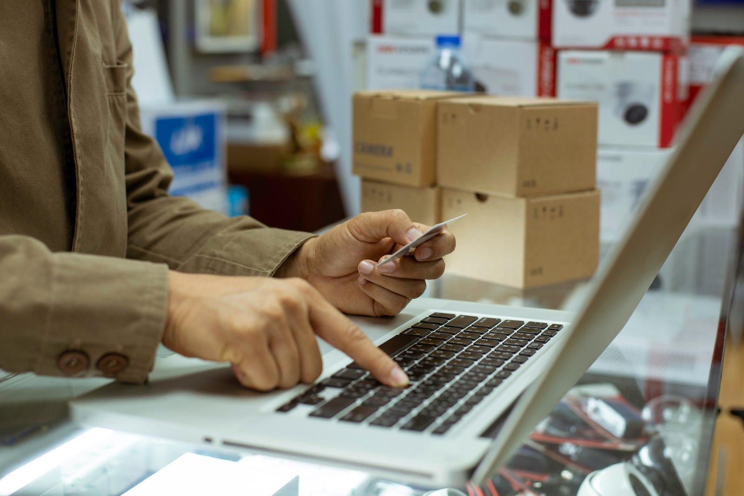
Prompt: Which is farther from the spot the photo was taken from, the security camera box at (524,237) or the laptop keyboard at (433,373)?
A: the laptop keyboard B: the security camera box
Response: B

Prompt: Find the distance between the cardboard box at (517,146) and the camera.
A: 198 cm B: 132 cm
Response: B

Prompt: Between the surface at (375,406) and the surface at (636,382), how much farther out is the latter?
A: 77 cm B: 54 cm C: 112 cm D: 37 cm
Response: D

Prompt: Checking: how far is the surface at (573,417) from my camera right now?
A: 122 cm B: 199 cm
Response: A

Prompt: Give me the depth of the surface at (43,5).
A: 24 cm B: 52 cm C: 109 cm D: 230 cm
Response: C

